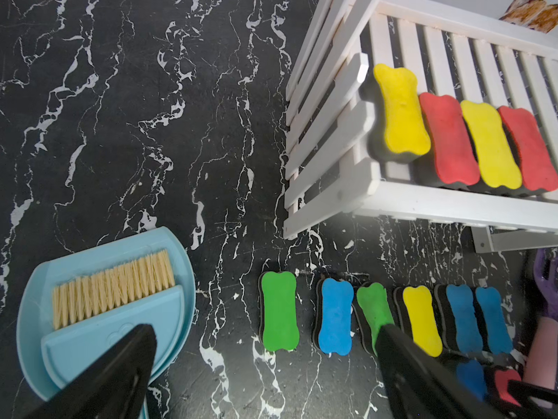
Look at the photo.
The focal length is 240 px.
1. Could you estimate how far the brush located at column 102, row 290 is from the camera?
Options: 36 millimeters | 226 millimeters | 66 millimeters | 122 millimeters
226 millimeters
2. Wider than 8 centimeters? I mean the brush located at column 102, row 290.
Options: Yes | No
No
